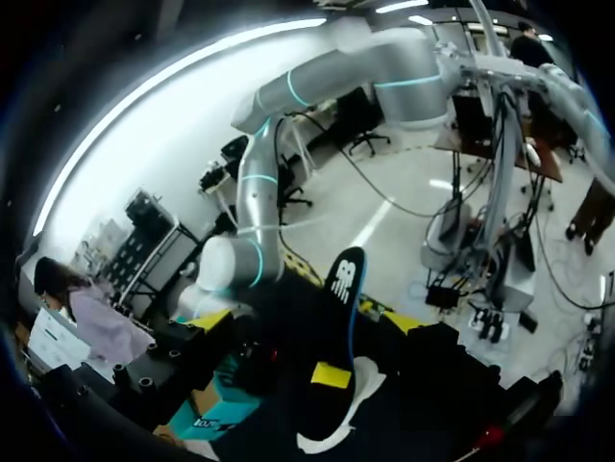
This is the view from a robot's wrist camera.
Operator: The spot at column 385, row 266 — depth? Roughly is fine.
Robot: about 1.4 m
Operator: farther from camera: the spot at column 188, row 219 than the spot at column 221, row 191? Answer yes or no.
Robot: yes
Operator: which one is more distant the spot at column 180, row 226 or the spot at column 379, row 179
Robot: the spot at column 180, row 226
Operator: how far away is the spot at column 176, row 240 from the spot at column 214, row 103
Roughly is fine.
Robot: about 2.1 m
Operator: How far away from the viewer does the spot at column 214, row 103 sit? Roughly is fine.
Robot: about 2.3 m
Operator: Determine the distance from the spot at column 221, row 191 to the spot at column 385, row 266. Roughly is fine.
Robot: about 1.9 m
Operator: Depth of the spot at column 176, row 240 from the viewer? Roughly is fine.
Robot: about 2.6 m
